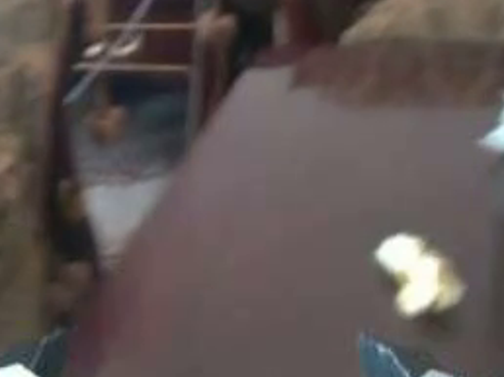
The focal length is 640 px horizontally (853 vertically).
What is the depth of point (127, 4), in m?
1.711
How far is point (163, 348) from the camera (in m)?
0.452
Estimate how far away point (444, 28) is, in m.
1.336
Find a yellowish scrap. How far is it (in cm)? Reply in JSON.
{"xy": [417, 274], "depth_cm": 48.3}
